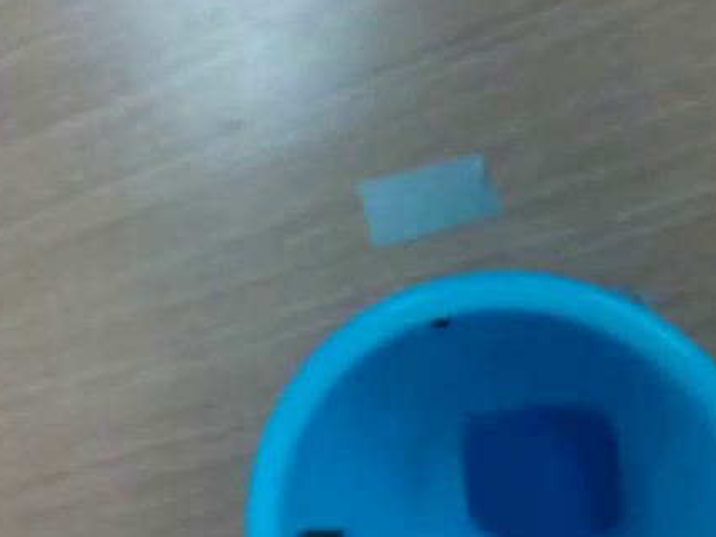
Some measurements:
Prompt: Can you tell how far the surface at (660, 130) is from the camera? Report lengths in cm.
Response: 25.5

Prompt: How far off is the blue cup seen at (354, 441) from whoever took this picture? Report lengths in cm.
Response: 25.1

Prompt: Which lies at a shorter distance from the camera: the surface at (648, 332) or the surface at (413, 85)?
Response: surface at (648, 332)

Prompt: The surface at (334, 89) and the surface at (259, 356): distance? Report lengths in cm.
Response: 7.4

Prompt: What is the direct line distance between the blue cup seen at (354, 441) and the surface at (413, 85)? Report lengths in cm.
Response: 9.1

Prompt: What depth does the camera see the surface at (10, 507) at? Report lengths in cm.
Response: 28.9

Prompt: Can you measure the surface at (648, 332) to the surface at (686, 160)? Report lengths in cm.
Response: 8.1

